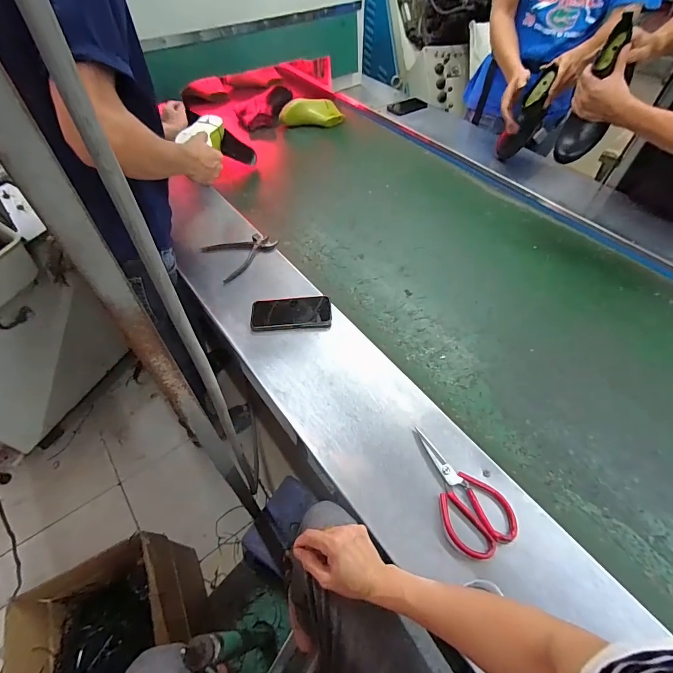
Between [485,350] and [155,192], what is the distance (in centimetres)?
78.2

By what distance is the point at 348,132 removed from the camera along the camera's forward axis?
140.6 cm

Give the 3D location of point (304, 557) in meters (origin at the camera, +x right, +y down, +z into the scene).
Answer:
(-0.044, 0.301, 0.495)

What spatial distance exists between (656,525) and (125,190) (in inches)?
33.16

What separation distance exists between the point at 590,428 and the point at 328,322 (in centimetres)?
53.6

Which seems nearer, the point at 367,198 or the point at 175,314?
the point at 175,314

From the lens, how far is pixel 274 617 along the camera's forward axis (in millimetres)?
1116

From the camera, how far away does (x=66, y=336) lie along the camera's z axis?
4.196ft

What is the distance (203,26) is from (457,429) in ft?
4.627

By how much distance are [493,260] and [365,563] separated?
2.608 ft

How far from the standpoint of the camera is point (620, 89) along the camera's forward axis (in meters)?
0.766

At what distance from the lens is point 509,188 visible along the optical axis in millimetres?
1155

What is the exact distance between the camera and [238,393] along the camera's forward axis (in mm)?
1521

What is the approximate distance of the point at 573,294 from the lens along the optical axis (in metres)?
0.865

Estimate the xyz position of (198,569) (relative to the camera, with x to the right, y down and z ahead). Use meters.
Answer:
(-0.429, 0.723, 1.126)

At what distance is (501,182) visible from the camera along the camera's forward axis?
1.147m

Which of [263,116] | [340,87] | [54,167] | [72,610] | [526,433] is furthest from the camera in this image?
[340,87]

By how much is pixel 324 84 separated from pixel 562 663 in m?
1.856

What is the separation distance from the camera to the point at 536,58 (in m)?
1.203

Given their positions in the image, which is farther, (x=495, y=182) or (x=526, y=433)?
(x=495, y=182)

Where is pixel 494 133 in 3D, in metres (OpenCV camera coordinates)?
(0.598, -0.764, 1.371)

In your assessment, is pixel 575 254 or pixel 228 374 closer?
pixel 575 254

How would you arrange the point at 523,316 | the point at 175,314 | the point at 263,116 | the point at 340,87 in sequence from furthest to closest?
the point at 340,87
the point at 263,116
the point at 523,316
the point at 175,314
